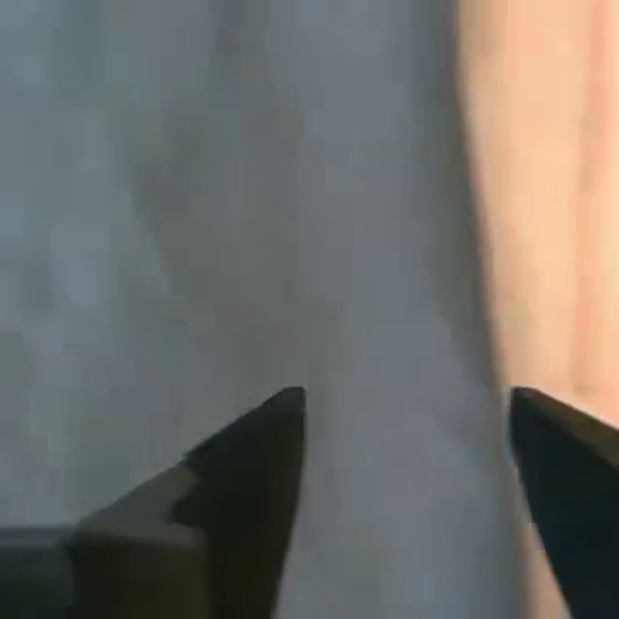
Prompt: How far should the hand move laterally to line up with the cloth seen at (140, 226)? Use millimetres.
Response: 87 left

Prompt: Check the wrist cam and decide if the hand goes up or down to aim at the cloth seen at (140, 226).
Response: up

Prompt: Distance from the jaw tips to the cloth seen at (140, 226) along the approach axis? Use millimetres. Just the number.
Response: 97

